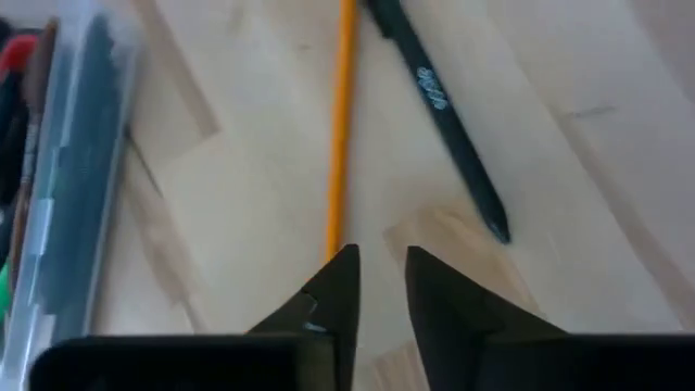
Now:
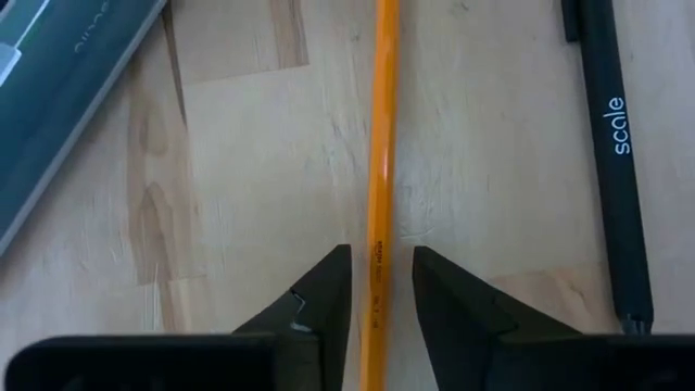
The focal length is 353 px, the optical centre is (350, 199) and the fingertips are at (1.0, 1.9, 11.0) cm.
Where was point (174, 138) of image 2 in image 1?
[159, 209]
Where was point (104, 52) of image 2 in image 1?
[100, 171]
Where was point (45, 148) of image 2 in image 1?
[89, 242]
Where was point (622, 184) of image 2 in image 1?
[451, 130]
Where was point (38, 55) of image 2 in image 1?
[64, 193]
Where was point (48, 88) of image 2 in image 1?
[76, 209]
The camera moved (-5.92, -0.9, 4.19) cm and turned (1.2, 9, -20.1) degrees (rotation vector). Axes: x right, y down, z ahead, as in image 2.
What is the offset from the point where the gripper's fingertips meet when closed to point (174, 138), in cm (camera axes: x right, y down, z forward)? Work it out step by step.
In image 1: (159, 209)
Lens distortion: small
Corrected for the turn = (159, 209) rotated by (-1.2, -9, 20.1) degrees = (89, 134)
Parallax in x = 89 - 174 = -85 px
Pixels from centre = 89 - 350 = -261 px
Depth = (focal length * move right - pixels from centre * move ahead) / parallax = (353 * (-5.92) - (-261) * 4.19) / (-85) = (-2089.76 - (-1093.59)) / (-85) = -996.17 / (-85) = 11.7 cm
Right of the camera = (x - centre x) * depth / focal length = (174 - 350) * 11.7 / 353 = -5.8 cm
Down from the camera = (y - centre y) * depth / focal length = (138 - 199) * 11.7 / 353 = -2.0 cm
From the fingertips = (right, down, depth) - fingertips = (-5.8, -2.0, 11.7) - (1.0, 1.9, 11.0) = (-6.8, -3.9, 0.7) cm
Between the fingers? no
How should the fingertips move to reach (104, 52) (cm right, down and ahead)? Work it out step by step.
In image 1: (100, 171)
Lens distortion: small
Corrected for the turn = (100, 171) rotated by (-1.2, -9, 20.1) degrees = (36, 70)
Parallax in x = 36 - 104 = -68 px
Pixels from centre = 36 - 350 = -314 px
Depth = (focal length * move right - pixels from centre * move ahead) / parallax = (353 * (-5.92) - (-314) * 4.19) / (-68) = (-2089.76 - (-1315.66)) / (-68) = -774.1 / (-68) = 11.4 cm
Right of the camera ≈ -8.1 cm
Down from the camera ≈ -4.8 cm
From the fingertips = (right, down, depth) - fingertips = (-8.1, -4.8, 11.4) - (1.0, 1.9, 11.0) = (-9.1, -6.7, 0.4) cm
Between the fingers? no
